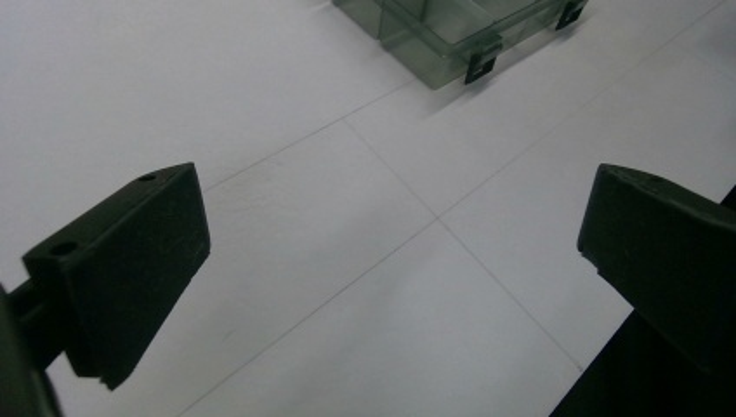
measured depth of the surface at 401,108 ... 0.26 meters
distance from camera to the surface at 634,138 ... 0.28 meters
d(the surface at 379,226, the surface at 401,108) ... 0.09 meters
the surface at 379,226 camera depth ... 0.22 meters
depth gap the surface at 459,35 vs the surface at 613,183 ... 0.20 meters
